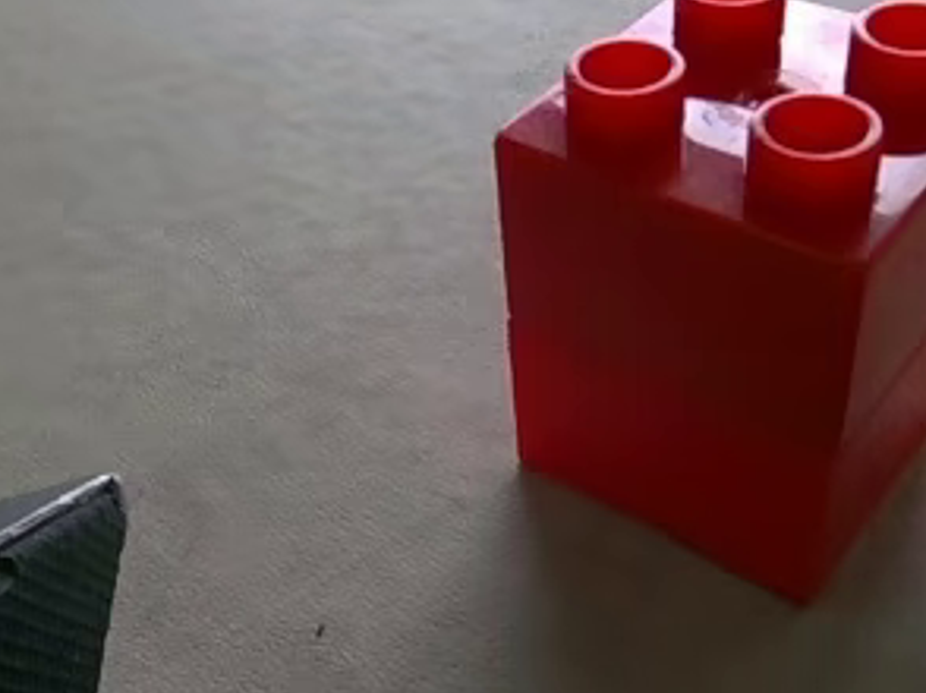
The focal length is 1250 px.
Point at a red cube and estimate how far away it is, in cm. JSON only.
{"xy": [766, 272], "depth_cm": 8.9}
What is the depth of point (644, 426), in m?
0.106
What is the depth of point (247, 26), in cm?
18.7
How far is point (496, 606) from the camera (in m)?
0.110
